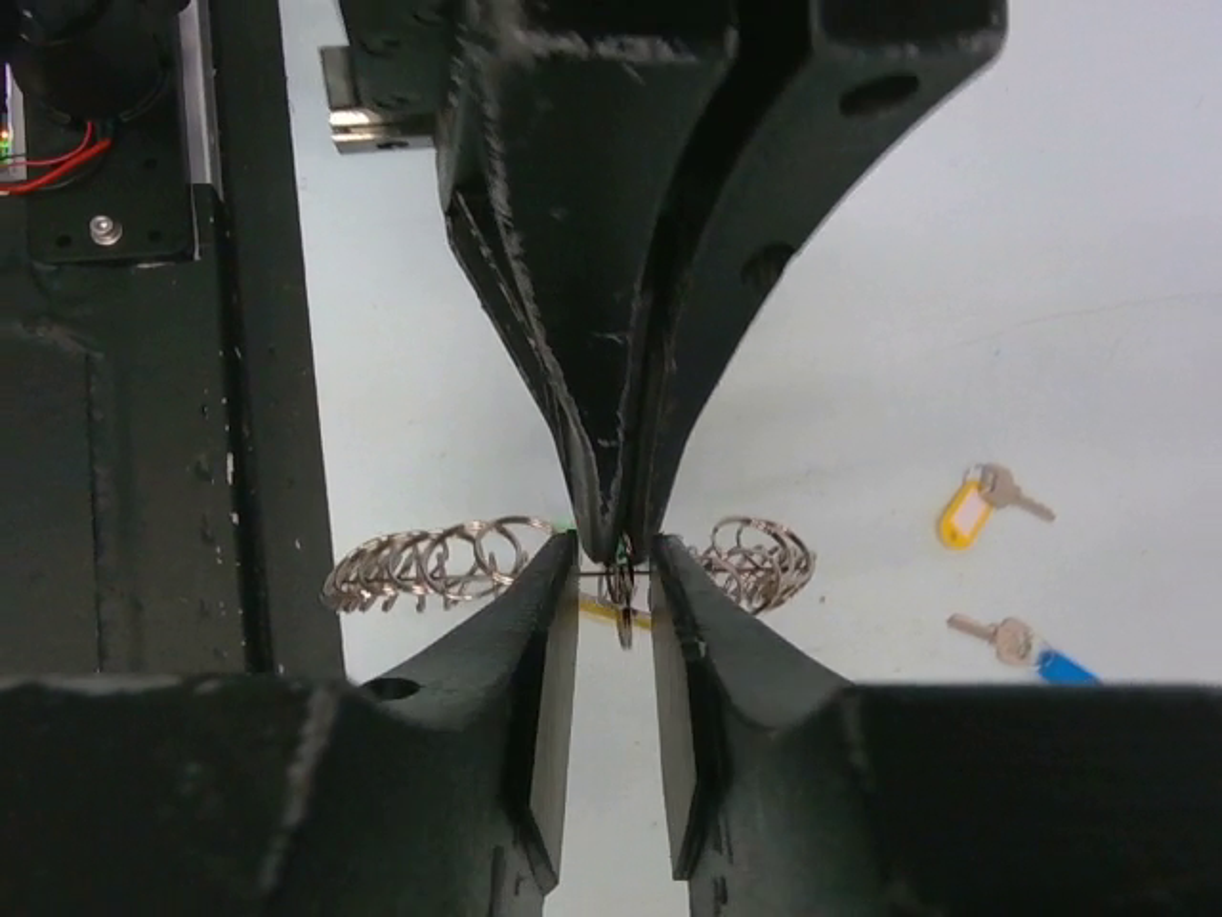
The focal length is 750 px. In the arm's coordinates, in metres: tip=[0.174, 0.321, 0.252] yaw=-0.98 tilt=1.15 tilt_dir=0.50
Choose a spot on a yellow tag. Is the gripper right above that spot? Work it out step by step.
Yellow tag: at (965, 516)
Where the gripper would land: (613, 547)
Error right in the image ≈ 0.250 m
Error up in the image ≈ 0.055 m
Image right, in the arm's axes = (cos(yaw), sin(yaw)) = (cos(-0.98), sin(-0.98)) = (0.557, -0.830)
Image up, in the arm's axes = (-sin(yaw), cos(yaw)) = (0.830, 0.557)
Move = error right × image right + error up × image up = 0.250 × (0.557, -0.830) + 0.055 × (0.830, 0.557) = (0.185, -0.177) m
Target = tip + move = (0.174, 0.321) + (0.185, -0.177) = (0.359, 0.144) m
Distance to move = √(0.185² + (-0.177)²) = 0.256 m
Lined up (within 0.02 m)? 0.256 ≥ 0.02, so no
